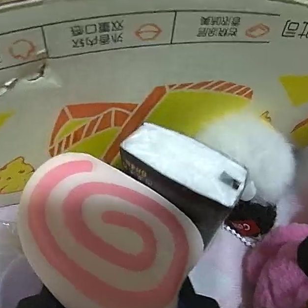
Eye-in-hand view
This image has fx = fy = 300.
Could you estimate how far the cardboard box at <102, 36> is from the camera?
roughly 8.8cm
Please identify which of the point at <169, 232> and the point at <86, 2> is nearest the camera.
the point at <86, 2>
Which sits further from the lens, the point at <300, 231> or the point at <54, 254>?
the point at <300, 231>
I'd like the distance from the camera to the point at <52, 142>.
roughly 12.1cm
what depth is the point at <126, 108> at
roughly 11.8cm
